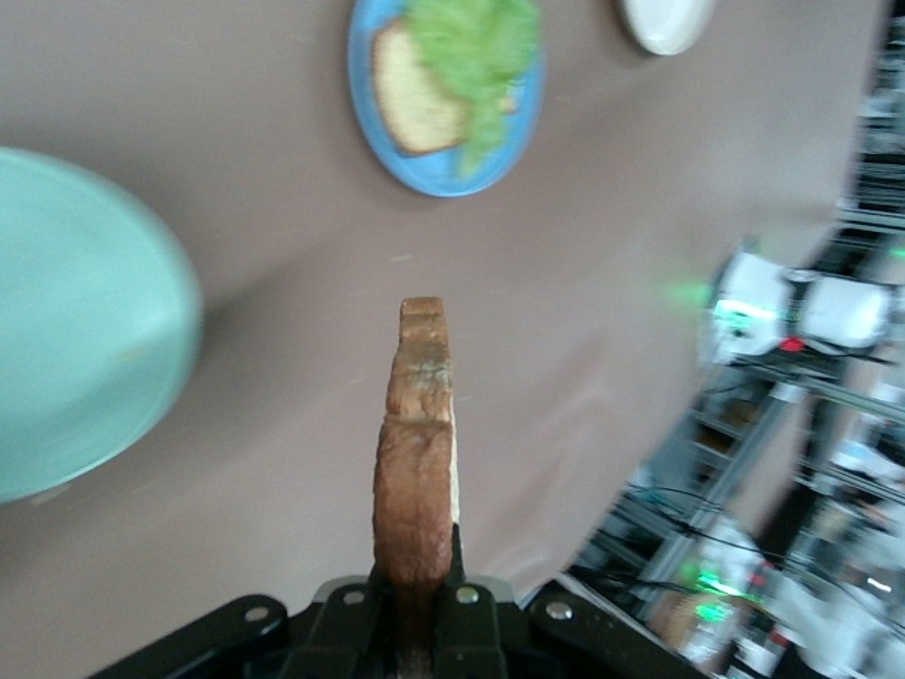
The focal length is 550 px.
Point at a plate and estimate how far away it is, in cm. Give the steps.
Location: (99, 289)
Opposite edges: (100, 177), (100, 463)
Apparent span = 463 - 177 = 286 px
Real span ~ 18.4 cm
Distance = focal length * real span / apparent span = 550 * 18.4 / 286 = 35.4 cm
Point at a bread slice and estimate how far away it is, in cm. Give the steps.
Location: (426, 119)
Opposite edges: (372, 46), (449, 147)
Apparent span = sqrt((449 - 372)**2 + (147 - 46)**2) = 127 px
Real span ~ 10.2 cm
Distance = focal length * real span / apparent span = 550 * 10.2 / 127 = 44.2 cm
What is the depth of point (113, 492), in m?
0.39
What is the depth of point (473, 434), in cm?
65.0
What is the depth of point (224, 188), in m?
0.38
